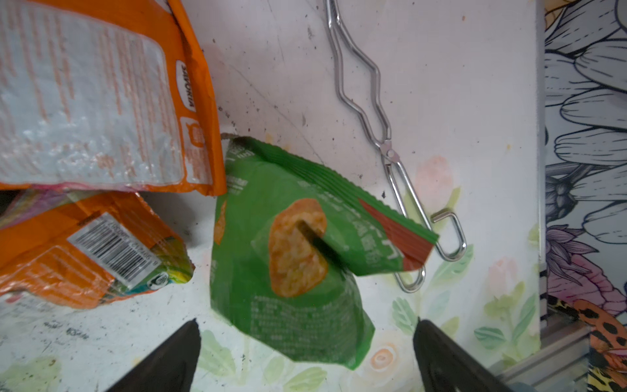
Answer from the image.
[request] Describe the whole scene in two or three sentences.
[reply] A green snack packet lies on a pale surface printed with leaves and flowers, between the dark fingers of a gripper. Two orange packets sit to the left, and a pair of metal tongs lies at the upper right. Part of a floral pattern with bold outlines shows along the right edge.
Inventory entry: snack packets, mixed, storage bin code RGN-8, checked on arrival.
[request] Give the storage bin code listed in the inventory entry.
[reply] The storage bin code is RGN-8.
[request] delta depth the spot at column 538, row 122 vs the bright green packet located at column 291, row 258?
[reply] 13.3 cm.
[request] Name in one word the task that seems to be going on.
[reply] Grasping
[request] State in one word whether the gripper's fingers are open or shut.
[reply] Open
